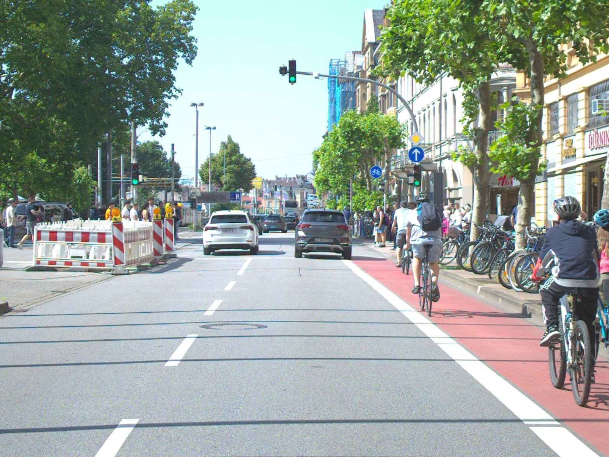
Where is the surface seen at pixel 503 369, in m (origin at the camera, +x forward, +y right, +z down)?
(12.49, 1.90, 1.34)

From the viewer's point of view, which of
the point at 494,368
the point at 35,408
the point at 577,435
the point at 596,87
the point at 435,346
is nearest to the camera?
the point at 577,435

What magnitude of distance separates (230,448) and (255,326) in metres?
8.14

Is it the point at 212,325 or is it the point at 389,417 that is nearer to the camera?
the point at 389,417

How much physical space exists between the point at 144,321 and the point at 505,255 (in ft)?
43.2

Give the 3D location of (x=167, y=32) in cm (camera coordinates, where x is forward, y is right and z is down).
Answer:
(6047, -637, -902)

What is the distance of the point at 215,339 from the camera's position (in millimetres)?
14923

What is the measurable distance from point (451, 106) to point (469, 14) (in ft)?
169

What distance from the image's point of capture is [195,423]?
9058 millimetres

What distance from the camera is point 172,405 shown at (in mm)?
9866

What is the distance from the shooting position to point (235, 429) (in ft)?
29.2

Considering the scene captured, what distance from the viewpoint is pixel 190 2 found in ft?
201

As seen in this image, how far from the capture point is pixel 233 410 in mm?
9733

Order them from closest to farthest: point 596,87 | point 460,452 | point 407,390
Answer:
point 460,452
point 407,390
point 596,87

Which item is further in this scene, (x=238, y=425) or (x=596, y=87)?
(x=596, y=87)

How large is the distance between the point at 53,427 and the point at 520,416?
3378 millimetres

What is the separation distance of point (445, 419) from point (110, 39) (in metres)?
56.0

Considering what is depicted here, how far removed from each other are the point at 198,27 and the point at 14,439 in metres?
53.4

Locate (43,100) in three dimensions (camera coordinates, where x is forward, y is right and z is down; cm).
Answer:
(6714, -1344, -656)

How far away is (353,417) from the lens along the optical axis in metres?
9.37

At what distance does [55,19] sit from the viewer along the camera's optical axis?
193ft

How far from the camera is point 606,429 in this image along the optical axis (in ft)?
30.0

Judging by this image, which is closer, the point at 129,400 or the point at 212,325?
the point at 129,400
